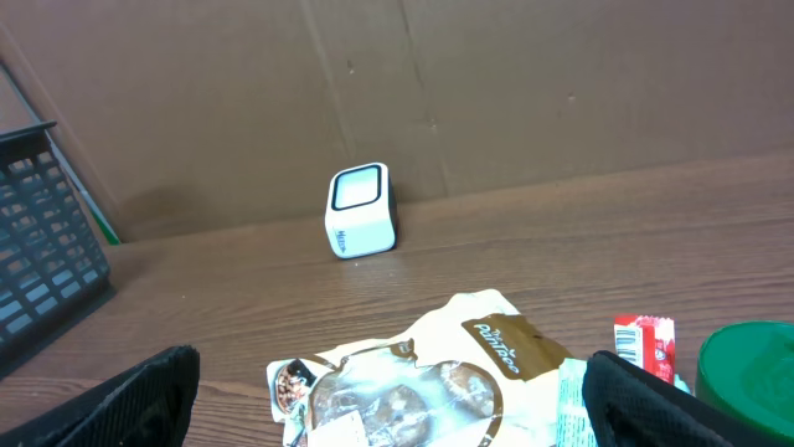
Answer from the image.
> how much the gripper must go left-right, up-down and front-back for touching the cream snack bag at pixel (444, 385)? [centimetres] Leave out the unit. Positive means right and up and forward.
[3.6, -15.6, 14.3]
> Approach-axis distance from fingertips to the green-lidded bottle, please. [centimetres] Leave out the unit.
6.4
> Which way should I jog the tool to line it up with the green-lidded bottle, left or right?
right
